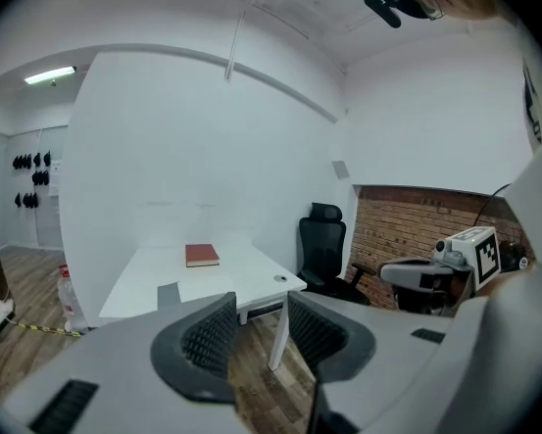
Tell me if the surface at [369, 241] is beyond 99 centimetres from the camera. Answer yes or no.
Yes

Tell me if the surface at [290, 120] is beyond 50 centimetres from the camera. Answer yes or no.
Yes

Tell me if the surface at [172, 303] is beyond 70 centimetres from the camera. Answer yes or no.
No

